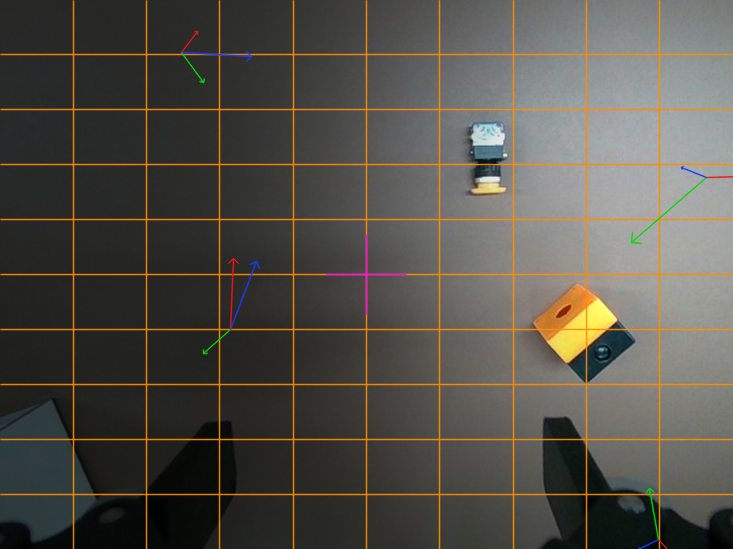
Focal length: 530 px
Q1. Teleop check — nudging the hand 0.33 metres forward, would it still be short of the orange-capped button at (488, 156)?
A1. Yes.

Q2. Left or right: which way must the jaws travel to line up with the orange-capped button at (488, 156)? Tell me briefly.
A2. Easy: right.

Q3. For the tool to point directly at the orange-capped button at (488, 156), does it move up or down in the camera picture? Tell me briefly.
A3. Looks like up.

